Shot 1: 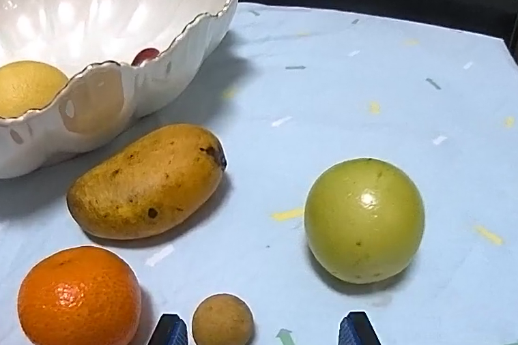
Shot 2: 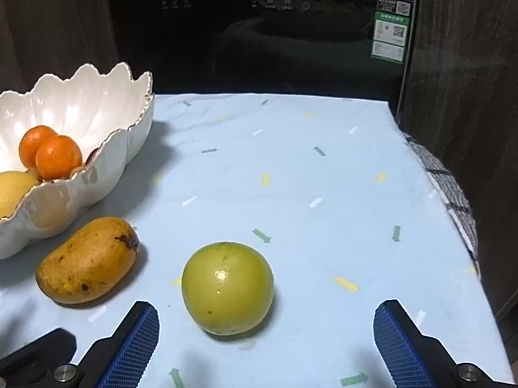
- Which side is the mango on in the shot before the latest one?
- left
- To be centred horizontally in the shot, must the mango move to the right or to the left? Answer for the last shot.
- right
